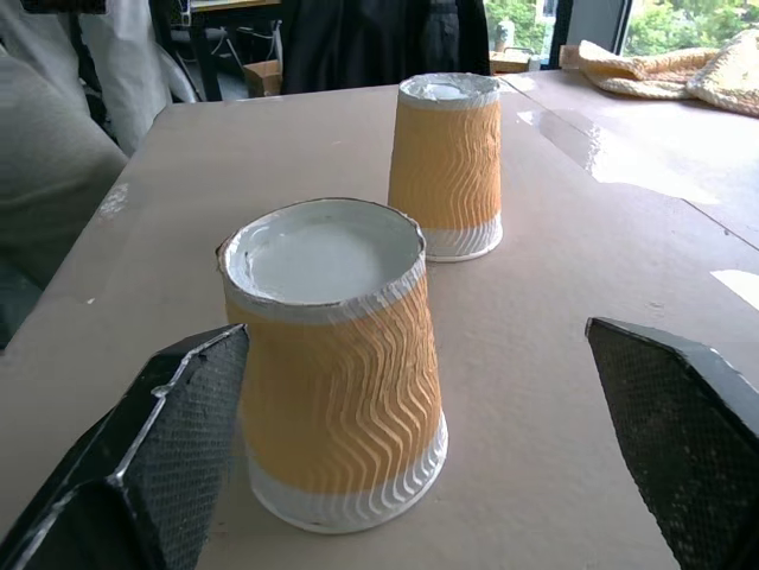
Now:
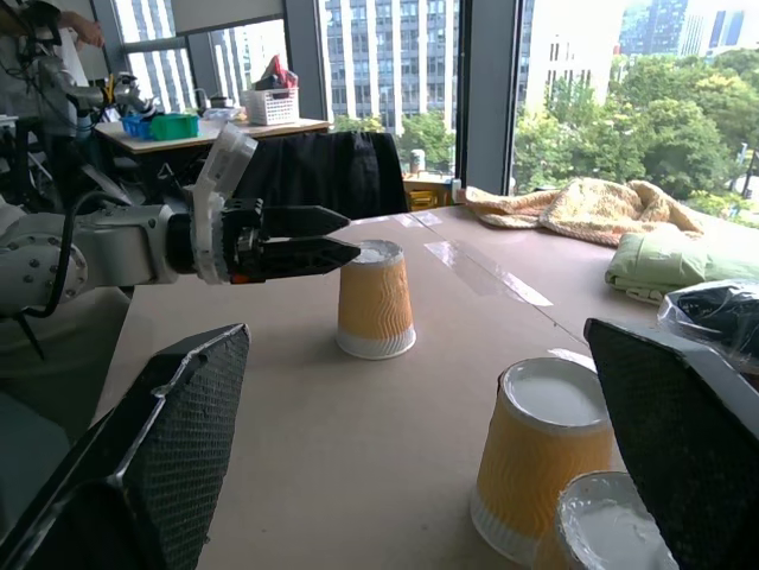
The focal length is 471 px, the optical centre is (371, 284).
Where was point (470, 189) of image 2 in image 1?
[585, 44]
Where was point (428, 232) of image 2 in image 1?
[522, 98]
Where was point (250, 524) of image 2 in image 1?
hidden
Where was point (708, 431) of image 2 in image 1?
on the gripper
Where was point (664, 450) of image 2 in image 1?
on the gripper
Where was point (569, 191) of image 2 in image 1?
[741, 45]
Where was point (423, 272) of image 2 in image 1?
[516, 148]
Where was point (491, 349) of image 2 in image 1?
[622, 261]
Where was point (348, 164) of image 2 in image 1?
[421, 23]
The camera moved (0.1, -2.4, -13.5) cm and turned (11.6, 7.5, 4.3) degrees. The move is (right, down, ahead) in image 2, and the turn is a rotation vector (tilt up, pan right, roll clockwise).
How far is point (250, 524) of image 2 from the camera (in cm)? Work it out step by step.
Match in image 1: hidden, so can't triangulate
Estimated depth ≈ 26.1 cm
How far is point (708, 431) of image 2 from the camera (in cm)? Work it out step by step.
Match in image 1: it moves with the camera, so can't triangulate
Estimated depth ≈ 6.5 cm
